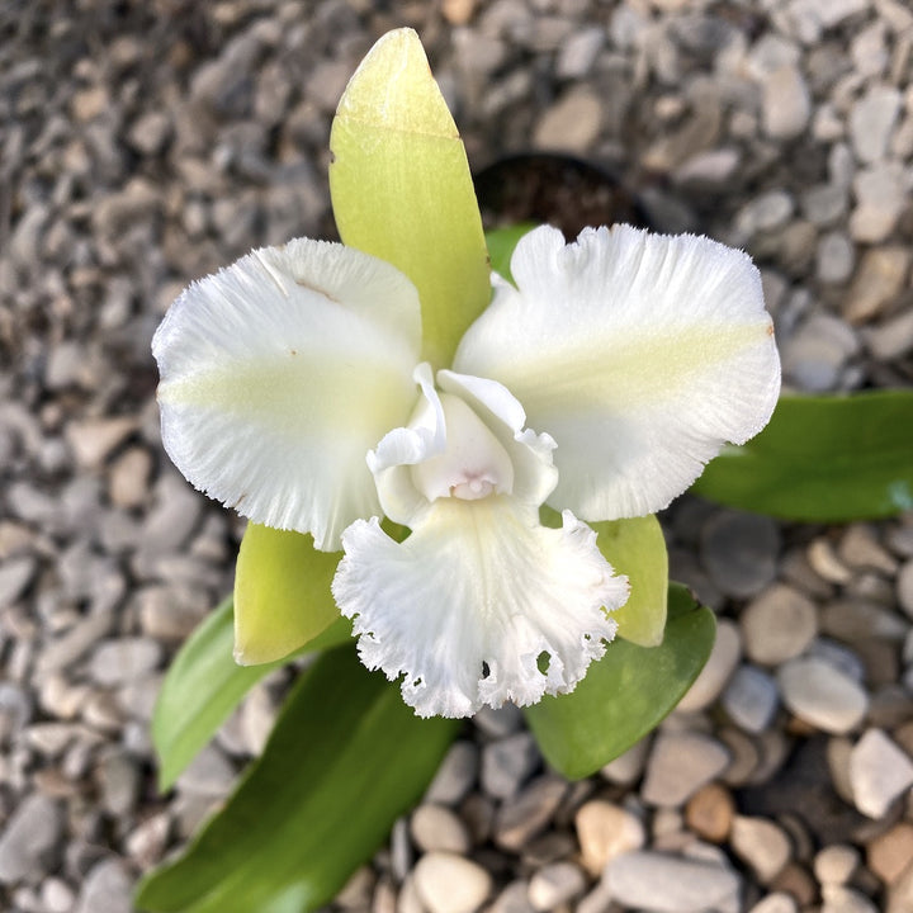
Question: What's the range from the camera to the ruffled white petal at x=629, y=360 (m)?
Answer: 0.267 meters

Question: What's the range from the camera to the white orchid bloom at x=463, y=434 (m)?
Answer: 0.273 meters

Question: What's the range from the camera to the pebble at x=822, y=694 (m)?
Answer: 0.380 meters

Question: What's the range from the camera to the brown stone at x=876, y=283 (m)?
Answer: 0.440 meters

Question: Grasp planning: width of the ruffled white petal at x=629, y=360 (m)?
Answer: 0.056 meters

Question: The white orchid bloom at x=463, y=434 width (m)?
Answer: 0.114 meters

